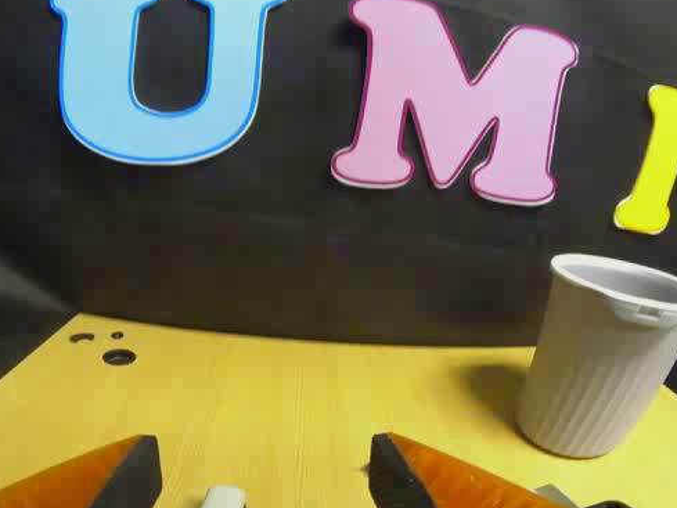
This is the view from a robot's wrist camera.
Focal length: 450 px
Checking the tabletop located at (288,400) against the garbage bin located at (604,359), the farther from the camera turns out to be the tabletop.
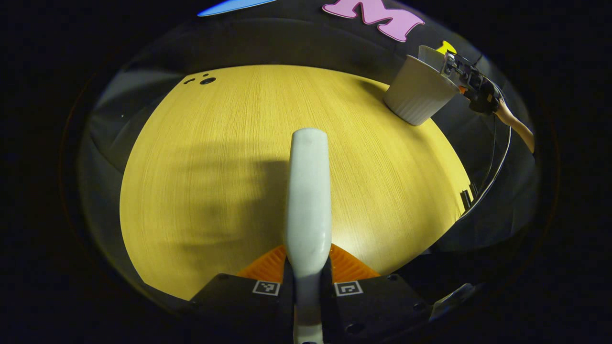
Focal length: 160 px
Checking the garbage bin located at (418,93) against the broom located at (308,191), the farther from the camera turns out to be the garbage bin.
